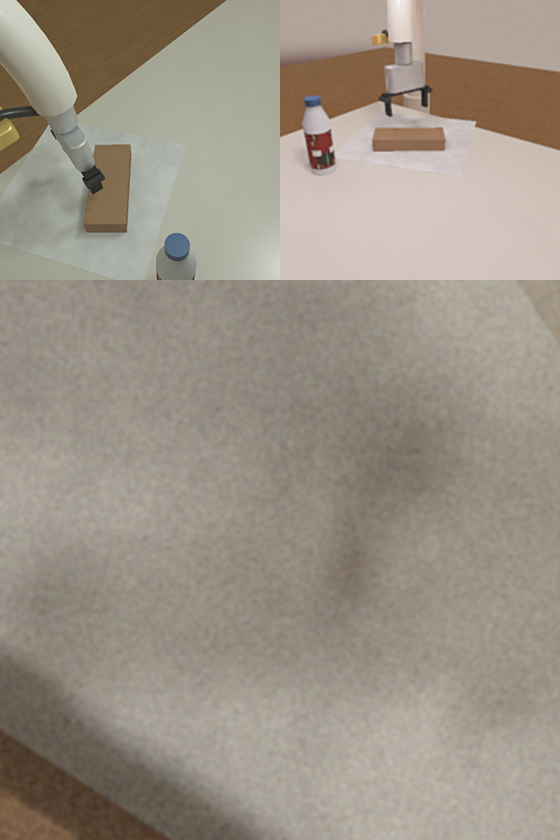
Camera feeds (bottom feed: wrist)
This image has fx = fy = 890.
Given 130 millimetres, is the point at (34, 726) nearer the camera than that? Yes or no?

no

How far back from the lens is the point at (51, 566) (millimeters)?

approx. 216 millimetres

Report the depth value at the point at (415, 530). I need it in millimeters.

approx. 234 millimetres

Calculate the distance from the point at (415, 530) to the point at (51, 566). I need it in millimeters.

approx. 92 millimetres

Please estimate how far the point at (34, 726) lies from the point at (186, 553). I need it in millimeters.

approx. 60 millimetres

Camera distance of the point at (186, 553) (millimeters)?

approx. 222 millimetres

